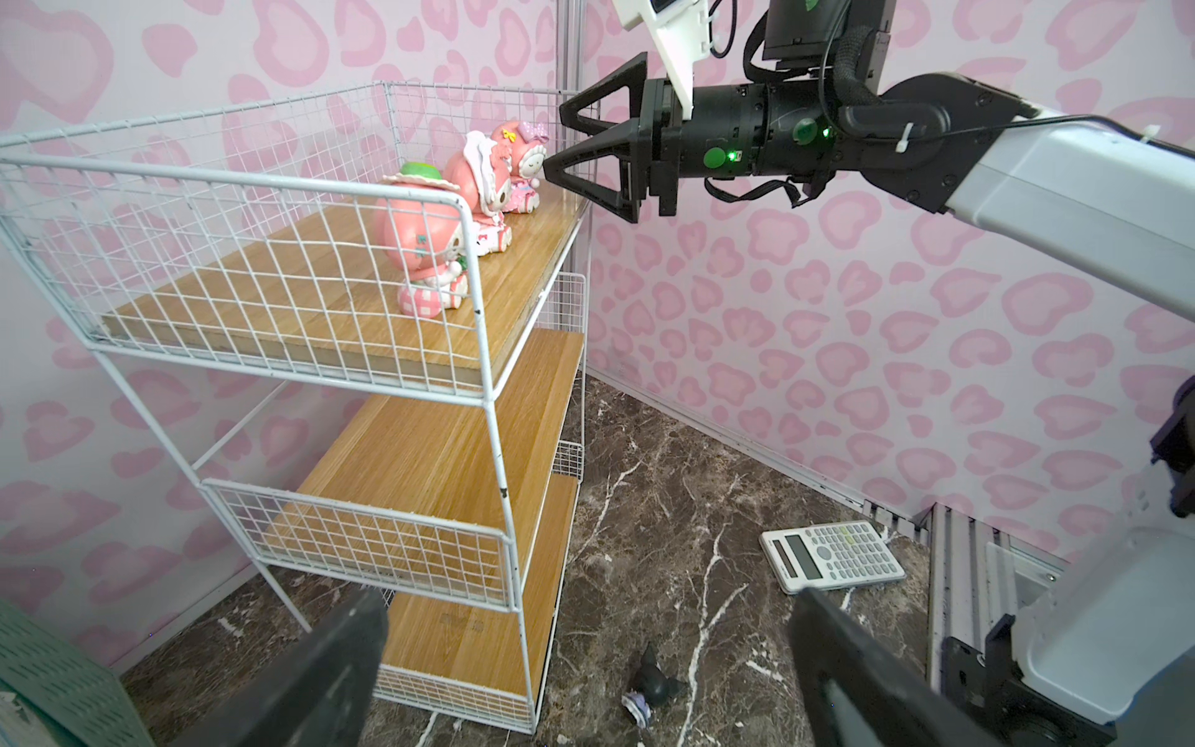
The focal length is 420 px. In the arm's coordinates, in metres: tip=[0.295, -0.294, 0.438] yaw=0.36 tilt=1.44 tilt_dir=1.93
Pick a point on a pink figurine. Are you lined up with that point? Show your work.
Pink figurine: pixel (524, 136)
Going straight down, the gripper lands: below the image
Error right in the image ~ -0.048 m
Error up in the image ~ 0.297 m
Image right, in the arm's axes = (cos(yaw), sin(yaw)) = (cos(0.36), sin(0.36)) = (0.936, 0.352)
Image up, in the arm's axes = (-sin(yaw), cos(yaw)) = (-0.352, 0.936)
Move = error right * image right + error up * image up = -0.048 * (0.936, 0.352) + 0.297 * (-0.352, 0.936) = (-0.149, 0.261) m
New position = tip + move = (0.295, -0.294) + (-0.149, 0.261) = (0.146, -0.033) m
Length of the move = sqrt((-0.149)**2 + 0.261**2) = 0.301 m
Lined up (within 0.02 m)? 0.301 >= 0.02, so no
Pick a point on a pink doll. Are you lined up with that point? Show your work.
Pink doll: pixel (421, 229)
Going straight down, the gripper lands: below the image
Error right in the image ~ -0.072 m
Error up in the image ~ 0.127 m
Image right, in the arm's axes = (cos(yaw), sin(yaw)) = (cos(0.36), sin(0.36)) = (0.936, 0.352)
Image up, in the arm's axes = (-sin(yaw), cos(yaw)) = (-0.352, 0.936)
Move = error right * image right + error up * image up = -0.072 * (0.936, 0.352) + 0.127 * (-0.352, 0.936) = (-0.112, 0.094) m
New position = tip + move = (0.295, -0.294) + (-0.112, 0.094) = (0.183, -0.200) m
Length of the move = sqrt((-0.112)**2 + 0.094**2) = 0.146 m
Lined up (within 0.02 m)? 0.146 >= 0.02, so no
